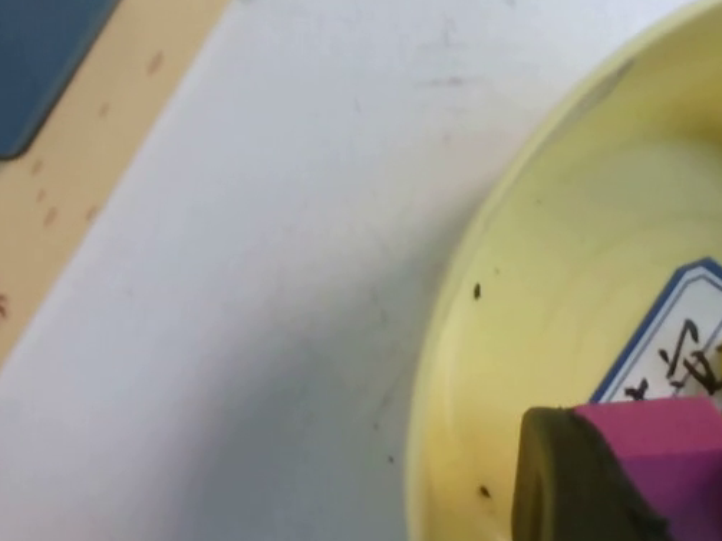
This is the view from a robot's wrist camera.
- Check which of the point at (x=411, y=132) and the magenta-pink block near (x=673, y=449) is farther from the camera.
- the point at (x=411, y=132)
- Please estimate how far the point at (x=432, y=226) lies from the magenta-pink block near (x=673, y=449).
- ~7.0 cm
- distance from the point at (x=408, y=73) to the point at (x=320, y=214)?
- ~3.1 cm
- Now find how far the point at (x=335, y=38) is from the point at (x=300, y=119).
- ~1.6 cm
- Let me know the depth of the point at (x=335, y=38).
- ~16.4 cm
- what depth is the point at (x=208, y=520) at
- ~16.5 cm
